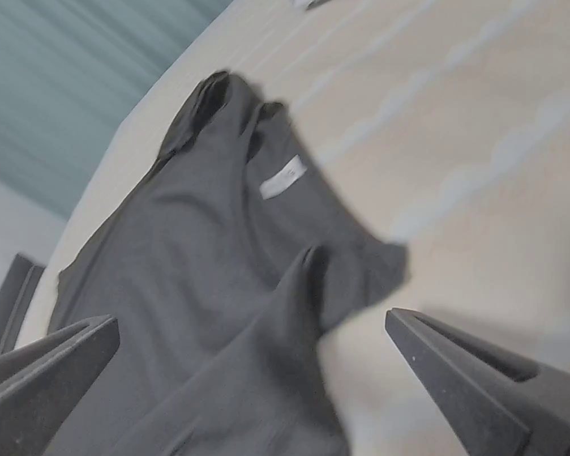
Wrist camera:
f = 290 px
From the camera, how far is pixel [199, 98] (inches)? Use a full sentence.
The depth at pixel [199, 98] is 13.2 in.
What distance is pixel [184, 155] from the camera at (inches)? Use a full sentence.
From the lens, pixel [184, 155] is about 14.0 in away.
How far does pixel [93, 251] lie from the point of view of this shot (inches)? Use a full sentence.
Pixel [93, 251] lies at roughly 17.4 in from the camera.
